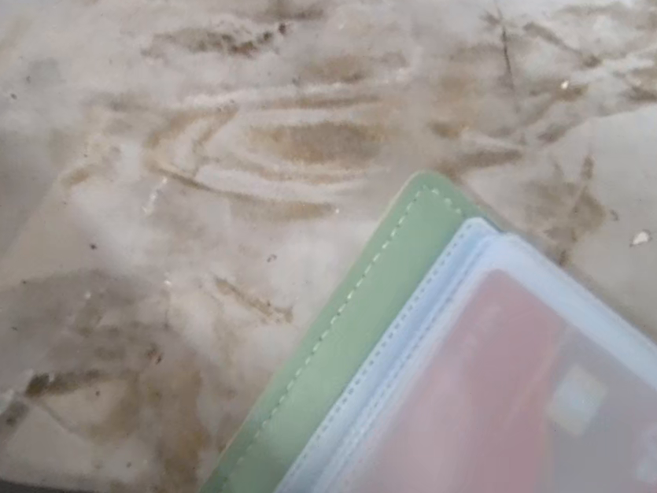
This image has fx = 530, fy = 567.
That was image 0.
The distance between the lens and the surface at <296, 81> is 12.5 centimeters.
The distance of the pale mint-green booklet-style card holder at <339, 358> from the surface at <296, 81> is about 6.0 centimeters.
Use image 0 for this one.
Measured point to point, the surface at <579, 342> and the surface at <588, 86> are 5.7 centimeters apart.
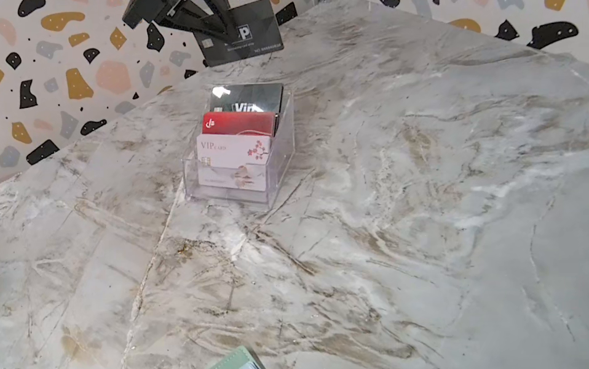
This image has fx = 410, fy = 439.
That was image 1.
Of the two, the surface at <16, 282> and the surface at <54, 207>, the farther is the surface at <54, 207>.
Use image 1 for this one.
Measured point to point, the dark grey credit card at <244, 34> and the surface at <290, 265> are 21.5 centimeters apart.
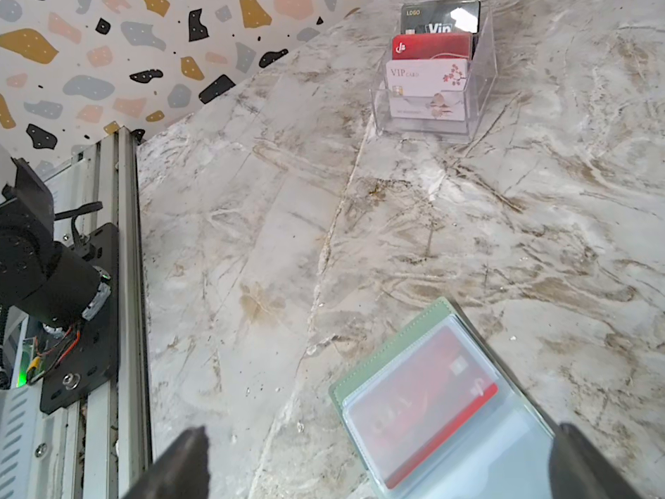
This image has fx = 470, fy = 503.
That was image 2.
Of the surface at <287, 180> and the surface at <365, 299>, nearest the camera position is the surface at <365, 299>.
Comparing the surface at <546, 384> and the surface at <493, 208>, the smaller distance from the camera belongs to the surface at <546, 384>.
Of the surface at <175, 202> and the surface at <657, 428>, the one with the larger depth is the surface at <175, 202>.
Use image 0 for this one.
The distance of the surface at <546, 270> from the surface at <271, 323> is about 5.7 centimeters.
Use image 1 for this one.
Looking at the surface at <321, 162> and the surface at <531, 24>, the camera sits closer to the surface at <321, 162>.
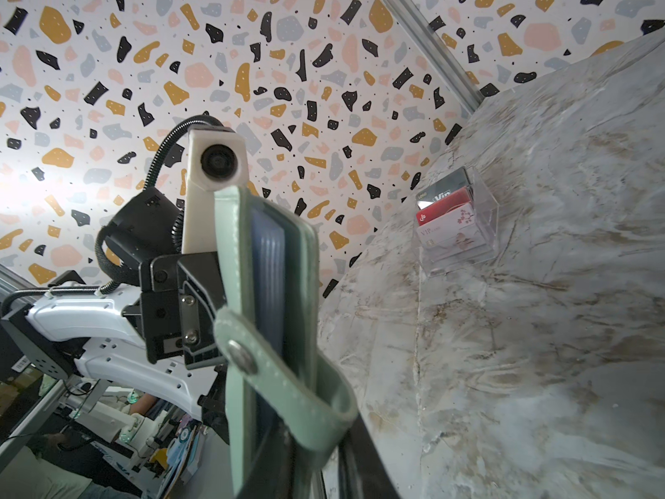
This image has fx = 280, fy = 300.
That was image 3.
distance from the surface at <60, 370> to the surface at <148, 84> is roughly 55.8 centimeters
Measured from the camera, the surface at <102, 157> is 60.9 centimeters away.
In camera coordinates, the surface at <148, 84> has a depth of 60.2 centimeters.
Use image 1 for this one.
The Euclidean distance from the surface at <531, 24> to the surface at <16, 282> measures 67.1 centimeters.
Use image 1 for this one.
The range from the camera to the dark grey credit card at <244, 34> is 43.1 centimeters.
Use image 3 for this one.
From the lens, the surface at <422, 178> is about 68.1 centimeters away.
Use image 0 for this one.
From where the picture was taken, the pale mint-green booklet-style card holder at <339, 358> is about 10.5 centimeters away.
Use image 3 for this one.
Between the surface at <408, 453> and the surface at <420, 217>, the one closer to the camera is the surface at <408, 453>.
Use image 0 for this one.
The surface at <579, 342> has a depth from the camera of 9.8 centimeters.
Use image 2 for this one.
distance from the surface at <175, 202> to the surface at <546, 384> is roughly 43.5 centimeters
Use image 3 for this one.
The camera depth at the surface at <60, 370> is 36.0 centimeters.
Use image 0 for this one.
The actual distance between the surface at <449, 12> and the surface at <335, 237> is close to 5.6 centimeters.
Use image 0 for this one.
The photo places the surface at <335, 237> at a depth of 11.6 centimeters.
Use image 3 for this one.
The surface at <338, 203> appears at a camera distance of 72.8 centimeters.
